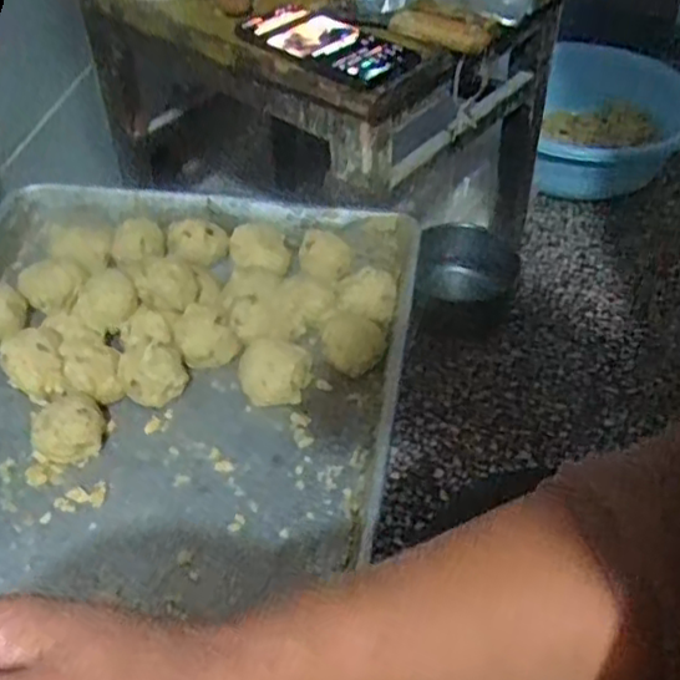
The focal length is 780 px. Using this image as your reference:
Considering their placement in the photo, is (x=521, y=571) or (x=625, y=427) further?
(x=625, y=427)

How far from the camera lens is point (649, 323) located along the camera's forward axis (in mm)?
1079

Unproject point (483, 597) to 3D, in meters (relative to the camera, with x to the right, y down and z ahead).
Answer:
(0.052, 0.094, 0.285)

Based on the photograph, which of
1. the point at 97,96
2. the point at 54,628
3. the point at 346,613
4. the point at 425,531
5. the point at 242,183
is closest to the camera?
the point at 54,628

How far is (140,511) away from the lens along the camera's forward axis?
0.544m

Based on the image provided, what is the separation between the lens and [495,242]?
1.105 metres

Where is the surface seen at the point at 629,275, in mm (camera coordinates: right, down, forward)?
(426, -94, 1147)

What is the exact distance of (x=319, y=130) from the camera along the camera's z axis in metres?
0.703

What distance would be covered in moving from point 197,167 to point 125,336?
30.09 inches

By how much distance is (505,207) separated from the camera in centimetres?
114.4

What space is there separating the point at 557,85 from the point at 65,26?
801 millimetres

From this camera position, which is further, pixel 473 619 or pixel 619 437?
pixel 619 437

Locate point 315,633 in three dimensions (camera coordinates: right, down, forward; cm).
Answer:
(-0.8, 10.0, 26.7)

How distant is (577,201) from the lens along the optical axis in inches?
47.97

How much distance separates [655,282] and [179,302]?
79.0 cm

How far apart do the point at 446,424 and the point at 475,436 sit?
1.44 inches

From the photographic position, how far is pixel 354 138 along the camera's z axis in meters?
0.684

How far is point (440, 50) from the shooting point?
70.6 centimetres

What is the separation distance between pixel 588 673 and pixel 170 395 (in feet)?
1.298

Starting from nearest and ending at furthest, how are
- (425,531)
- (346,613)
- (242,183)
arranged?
(346,613) → (425,531) → (242,183)

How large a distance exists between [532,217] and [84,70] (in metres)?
0.663

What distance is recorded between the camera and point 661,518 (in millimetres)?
289

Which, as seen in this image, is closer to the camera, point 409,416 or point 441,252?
point 409,416
